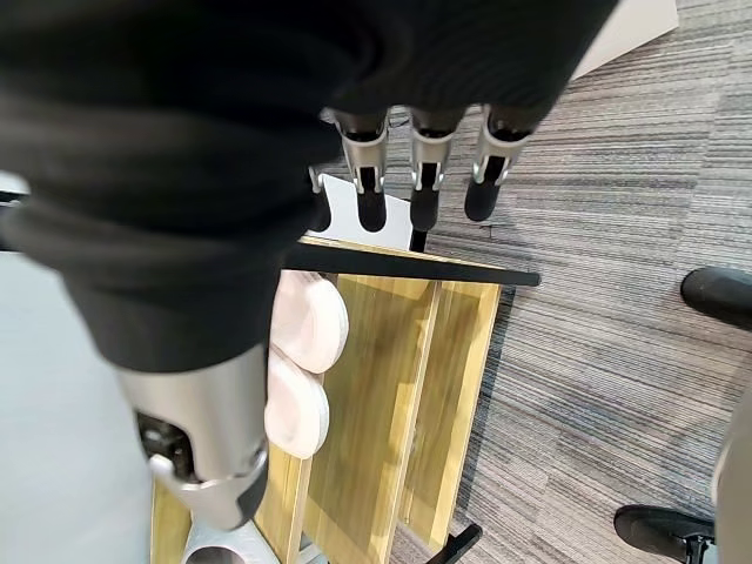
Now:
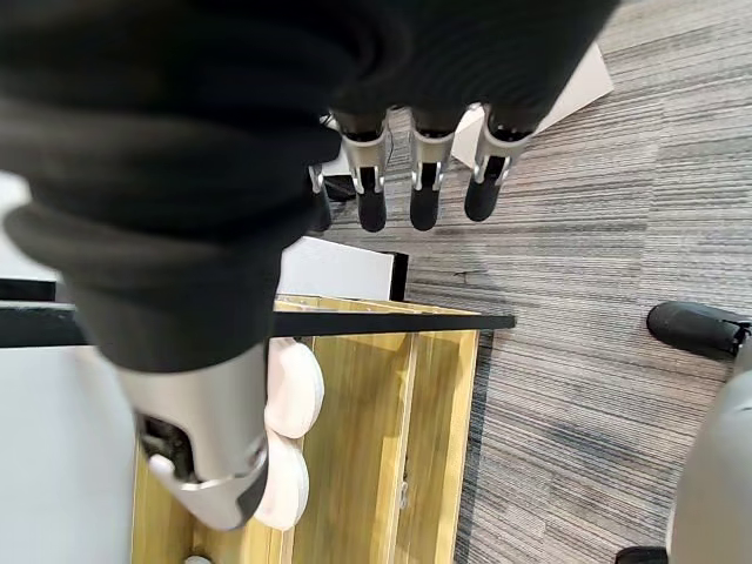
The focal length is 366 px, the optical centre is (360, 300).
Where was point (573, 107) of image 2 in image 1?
[631, 44]
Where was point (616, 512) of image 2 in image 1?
[621, 472]
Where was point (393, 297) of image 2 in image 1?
[413, 248]
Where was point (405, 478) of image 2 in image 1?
[416, 424]
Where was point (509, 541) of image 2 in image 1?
[510, 489]
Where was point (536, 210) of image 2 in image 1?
[575, 161]
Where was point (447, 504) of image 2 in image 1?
[454, 451]
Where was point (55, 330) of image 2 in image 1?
hidden
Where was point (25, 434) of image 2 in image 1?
[50, 355]
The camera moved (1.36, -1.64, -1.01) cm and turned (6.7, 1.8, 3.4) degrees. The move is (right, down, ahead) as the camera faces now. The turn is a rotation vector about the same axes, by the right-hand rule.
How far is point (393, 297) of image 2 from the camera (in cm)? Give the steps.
Same point in image 1: (413, 248)
Lens distortion: small
With the camera's turn undone = (413, 248) rotated by (-6.7, -1.8, -3.4) degrees = (399, 289)
Disparity in y = 289 - 297 = -8 px, too small to triangulate
Depth: about 83.3 cm
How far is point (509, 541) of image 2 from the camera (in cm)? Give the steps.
Same point in image 1: (510, 489)
Lens distortion: small
With the camera's turn undone = (510, 489) rotated by (-6.7, -1.8, -3.4) degrees = (519, 534)
Disparity in x = 519 - 509 = 10 px
Pixels from centre = 519 - 360 = 159 px
Depth = (focal length * move right - pixels from centre * move ahead) / disparity = (366 * 1.36 - 159 * (-1.01)) / 10 = (497.76 - (-160.59)) / 10 = 658.35 / 10 = 65.8 cm
